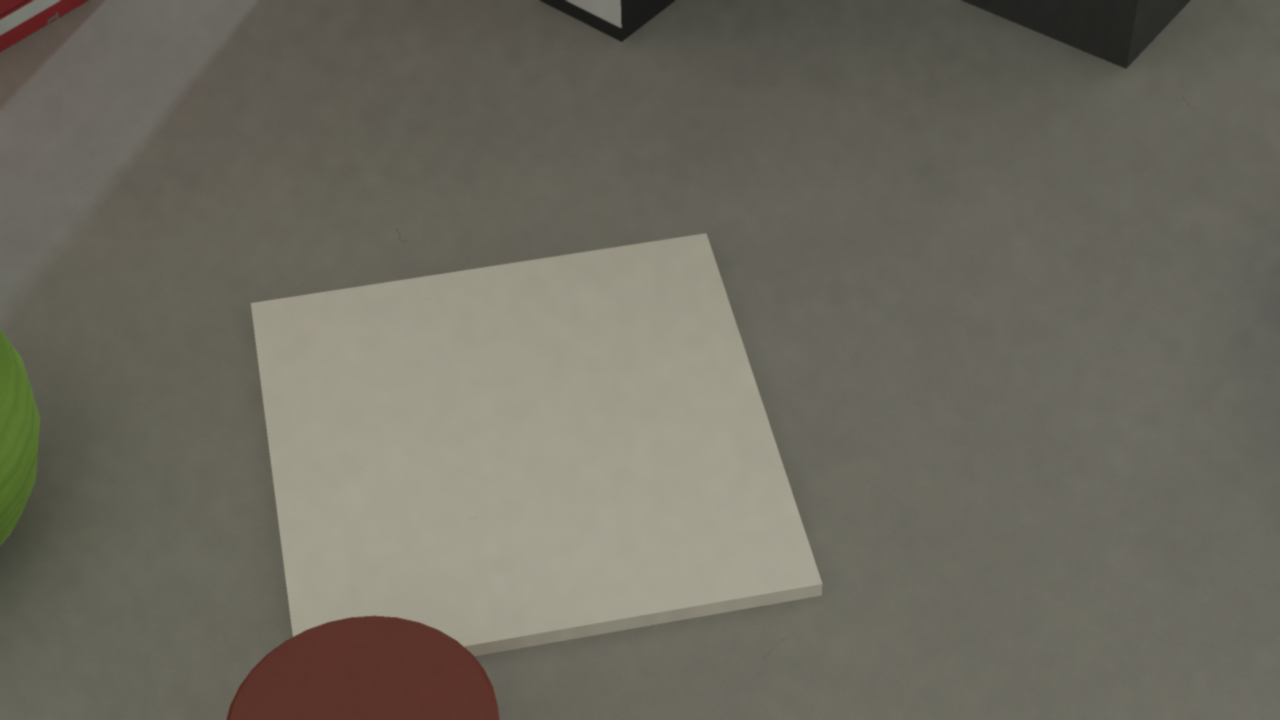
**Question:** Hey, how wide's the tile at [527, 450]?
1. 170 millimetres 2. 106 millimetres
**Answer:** 2

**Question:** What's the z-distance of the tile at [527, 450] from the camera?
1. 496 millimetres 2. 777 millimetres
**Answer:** 1

